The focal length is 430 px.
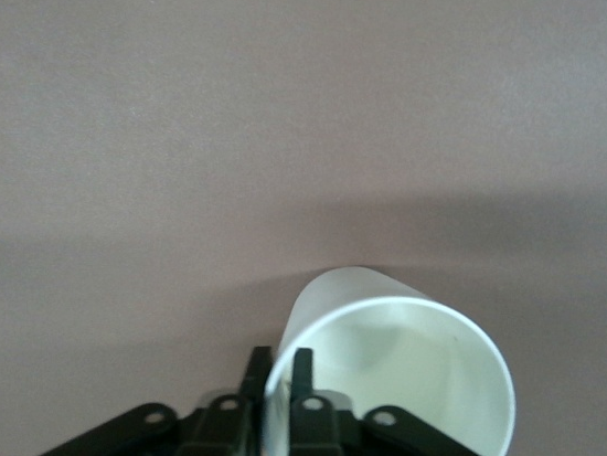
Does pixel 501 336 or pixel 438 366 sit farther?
pixel 501 336

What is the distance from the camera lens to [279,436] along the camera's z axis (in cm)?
13.4

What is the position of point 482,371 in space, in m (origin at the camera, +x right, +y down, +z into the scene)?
(0.066, 0.053, 0.156)

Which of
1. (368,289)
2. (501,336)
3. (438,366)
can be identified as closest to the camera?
(368,289)

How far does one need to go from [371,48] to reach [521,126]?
79 millimetres

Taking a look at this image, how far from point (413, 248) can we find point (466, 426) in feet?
0.27

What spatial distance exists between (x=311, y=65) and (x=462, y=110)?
0.07 meters

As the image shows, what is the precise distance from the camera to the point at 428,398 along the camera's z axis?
18.3cm

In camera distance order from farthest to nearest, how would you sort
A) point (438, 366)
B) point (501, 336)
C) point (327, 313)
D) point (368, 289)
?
point (501, 336) → point (438, 366) → point (368, 289) → point (327, 313)

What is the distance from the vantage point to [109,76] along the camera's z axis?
7.85 inches

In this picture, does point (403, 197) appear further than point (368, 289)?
Yes

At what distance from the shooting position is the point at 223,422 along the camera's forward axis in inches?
4.32

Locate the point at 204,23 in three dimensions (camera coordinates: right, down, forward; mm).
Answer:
(-45, -94, 196)

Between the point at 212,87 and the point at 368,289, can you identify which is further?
the point at 212,87

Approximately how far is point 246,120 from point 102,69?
0.07 metres

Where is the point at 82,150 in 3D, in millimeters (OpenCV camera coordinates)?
(-106, -37, 204)

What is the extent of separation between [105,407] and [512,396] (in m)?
0.19

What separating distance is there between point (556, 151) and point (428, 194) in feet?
0.21

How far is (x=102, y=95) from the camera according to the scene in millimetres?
201

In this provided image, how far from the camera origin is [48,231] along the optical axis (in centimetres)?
20.9

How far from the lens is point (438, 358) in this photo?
18.9 cm

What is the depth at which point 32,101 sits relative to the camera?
0.661 ft

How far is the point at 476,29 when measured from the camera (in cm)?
19.4
